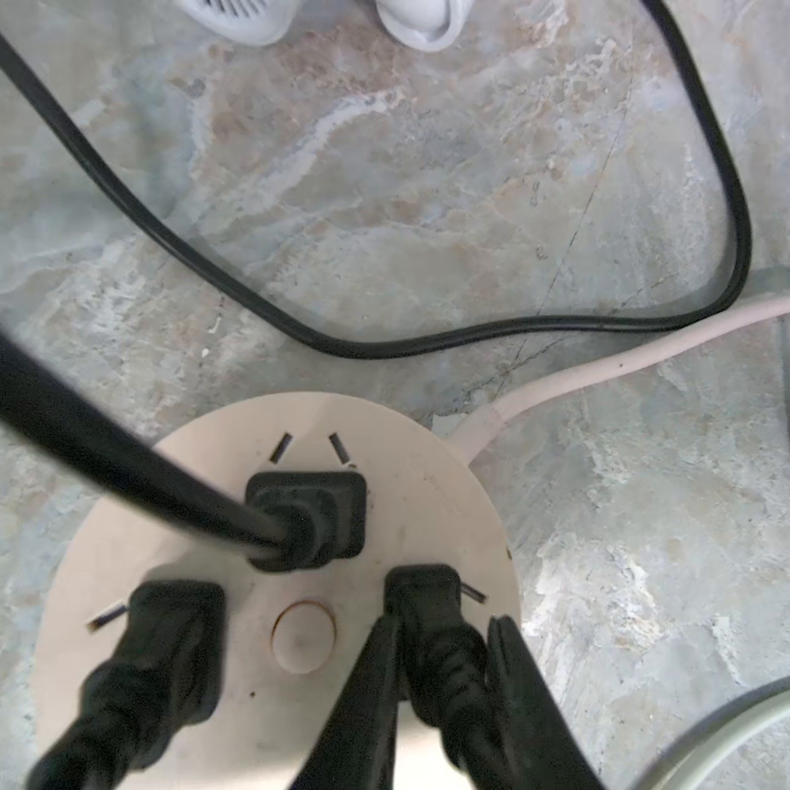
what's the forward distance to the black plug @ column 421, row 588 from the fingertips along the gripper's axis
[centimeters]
1 centimeter
